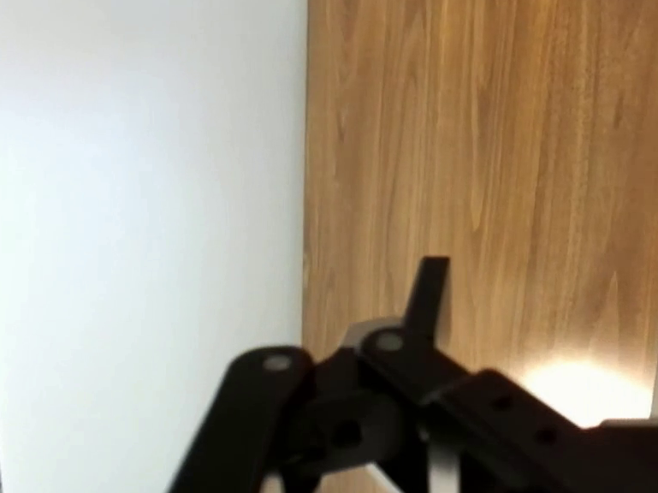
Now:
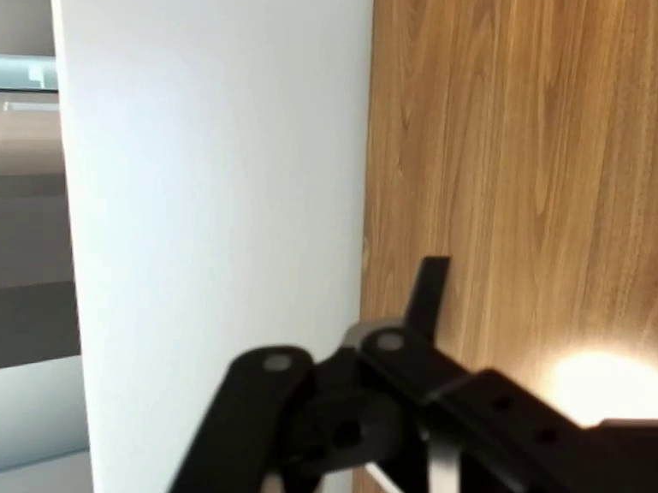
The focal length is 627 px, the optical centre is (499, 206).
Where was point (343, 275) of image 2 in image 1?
[282, 293]
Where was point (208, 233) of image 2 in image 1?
[128, 252]
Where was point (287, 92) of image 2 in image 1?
[213, 99]
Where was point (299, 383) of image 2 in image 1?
on the gripper
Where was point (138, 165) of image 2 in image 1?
[44, 179]
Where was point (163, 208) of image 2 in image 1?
[75, 226]
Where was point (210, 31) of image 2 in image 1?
[124, 32]
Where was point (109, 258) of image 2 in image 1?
[14, 282]
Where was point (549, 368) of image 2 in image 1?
hidden
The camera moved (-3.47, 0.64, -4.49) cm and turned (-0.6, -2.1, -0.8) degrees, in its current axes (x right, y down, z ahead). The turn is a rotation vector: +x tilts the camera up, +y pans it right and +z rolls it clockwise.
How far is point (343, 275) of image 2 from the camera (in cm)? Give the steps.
Match in image 1: (282, 293)
Lens distortion: small
Without the rotation = (282, 293) rotated by (0.6, 2.1, 0.8) degrees = (307, 282)
Parallax in x = 307 - 343 = -36 px
Pixels from centre = 307 - 499 = -192 px
Depth = (focal length · move right - pixels from centre · move ahead) / parallax = (627 · (-3.47) - (-192) · (-4.49)) / (-36) = (-2175.69 - 862.08) / (-36) = -3037.77 / (-36) = 84.4 cm
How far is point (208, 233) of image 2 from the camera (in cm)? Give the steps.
Match in image 1: (128, 252)
Lens distortion: small
Without the rotation = (128, 252) rotated by (0.6, 2.1, 0.8) degrees = (158, 240)
Parallax in x = 158 - 208 = -50 px
Pixels from centre = 158 - 499 = -341 px
Depth = (focal length · move right - pixels from centre · move ahead) / parallax = (627 · (-3.47) - (-341) · (-4.49)) / (-50) = (-2175.69 - 1531.09) / (-50) = -3706.78 / (-50) = 74.1 cm
